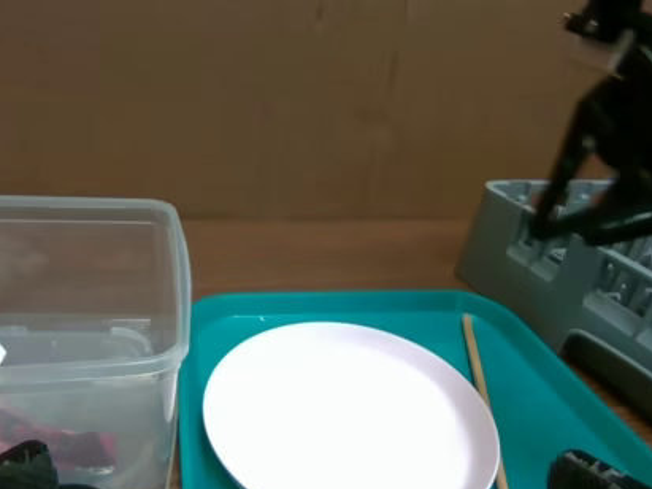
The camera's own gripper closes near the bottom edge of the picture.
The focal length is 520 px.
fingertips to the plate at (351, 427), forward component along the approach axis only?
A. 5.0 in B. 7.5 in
B. 7.5 in
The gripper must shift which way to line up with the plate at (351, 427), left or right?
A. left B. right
B. right
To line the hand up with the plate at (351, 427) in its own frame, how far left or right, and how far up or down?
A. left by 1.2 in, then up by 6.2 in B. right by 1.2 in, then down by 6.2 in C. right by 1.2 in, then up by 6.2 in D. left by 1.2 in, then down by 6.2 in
B. right by 1.2 in, then down by 6.2 in
